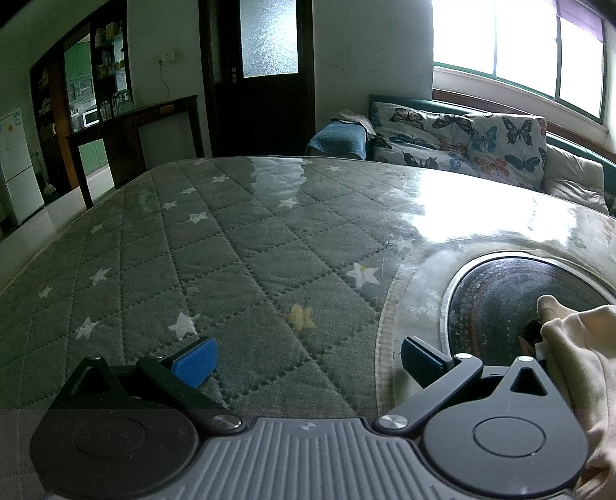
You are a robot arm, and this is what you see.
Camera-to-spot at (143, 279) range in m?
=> 0.21
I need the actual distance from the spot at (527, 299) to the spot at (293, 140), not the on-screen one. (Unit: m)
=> 2.14
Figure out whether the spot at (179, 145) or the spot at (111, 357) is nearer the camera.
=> spot at (111, 357)
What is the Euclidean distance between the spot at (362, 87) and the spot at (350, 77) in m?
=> 0.10
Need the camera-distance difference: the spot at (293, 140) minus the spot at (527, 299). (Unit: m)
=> 1.86
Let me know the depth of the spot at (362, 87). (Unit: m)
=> 1.56
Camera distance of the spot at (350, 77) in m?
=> 1.54
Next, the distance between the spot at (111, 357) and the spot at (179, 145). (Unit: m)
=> 2.42
